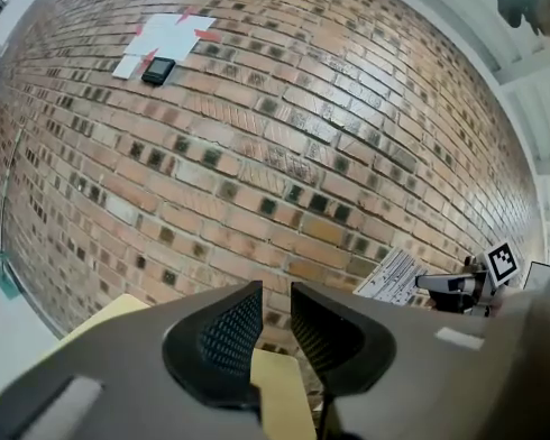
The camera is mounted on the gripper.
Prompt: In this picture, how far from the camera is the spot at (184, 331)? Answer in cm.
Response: 4.4

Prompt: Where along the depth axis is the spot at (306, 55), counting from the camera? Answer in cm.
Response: 36.8

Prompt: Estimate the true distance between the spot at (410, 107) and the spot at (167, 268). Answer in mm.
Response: 936

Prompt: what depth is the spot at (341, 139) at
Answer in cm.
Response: 41.7

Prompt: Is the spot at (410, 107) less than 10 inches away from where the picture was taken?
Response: no

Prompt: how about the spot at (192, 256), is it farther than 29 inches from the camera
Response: no

